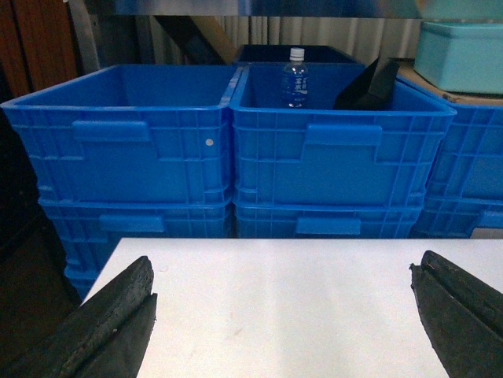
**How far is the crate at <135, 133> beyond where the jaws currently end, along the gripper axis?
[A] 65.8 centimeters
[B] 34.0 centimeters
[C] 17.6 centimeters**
B

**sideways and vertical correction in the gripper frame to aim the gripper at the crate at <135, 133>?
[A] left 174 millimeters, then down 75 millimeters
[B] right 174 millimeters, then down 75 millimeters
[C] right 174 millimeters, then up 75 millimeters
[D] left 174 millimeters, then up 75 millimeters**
A

